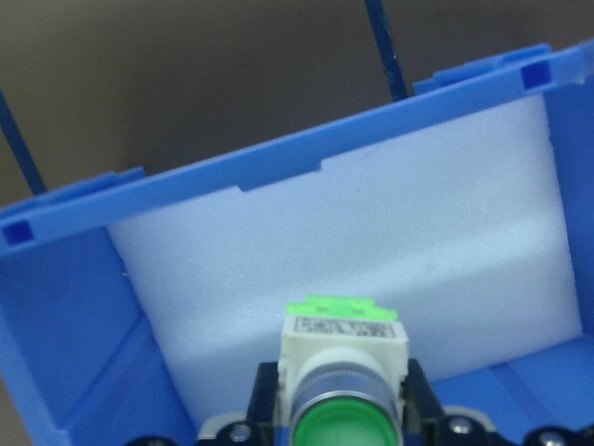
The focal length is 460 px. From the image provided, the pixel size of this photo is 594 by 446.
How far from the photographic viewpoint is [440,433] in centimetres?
11.1

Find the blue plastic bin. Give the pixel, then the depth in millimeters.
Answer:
(72, 276), 233 millimeters

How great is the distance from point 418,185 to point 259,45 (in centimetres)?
13.4

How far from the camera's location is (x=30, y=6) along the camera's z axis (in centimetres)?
27.8

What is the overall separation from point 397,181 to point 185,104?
14.4 cm

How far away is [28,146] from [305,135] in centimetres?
22.5

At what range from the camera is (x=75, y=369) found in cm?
21.7

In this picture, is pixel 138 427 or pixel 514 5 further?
pixel 514 5

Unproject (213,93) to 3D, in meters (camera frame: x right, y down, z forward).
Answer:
(-0.053, -0.082, 0.292)

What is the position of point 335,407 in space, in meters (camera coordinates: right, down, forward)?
(0.010, 0.050, 0.125)

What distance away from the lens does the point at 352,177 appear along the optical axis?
0.958 ft

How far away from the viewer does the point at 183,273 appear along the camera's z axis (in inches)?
11.88

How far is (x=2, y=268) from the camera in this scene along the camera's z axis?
182 mm

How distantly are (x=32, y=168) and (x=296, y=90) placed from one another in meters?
0.179

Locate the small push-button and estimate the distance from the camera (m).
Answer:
(343, 375), 0.134 m

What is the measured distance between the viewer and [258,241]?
0.299 m

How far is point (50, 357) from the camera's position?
0.201 m

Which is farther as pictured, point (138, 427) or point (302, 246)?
point (302, 246)

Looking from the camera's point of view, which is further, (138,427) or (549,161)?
(549,161)
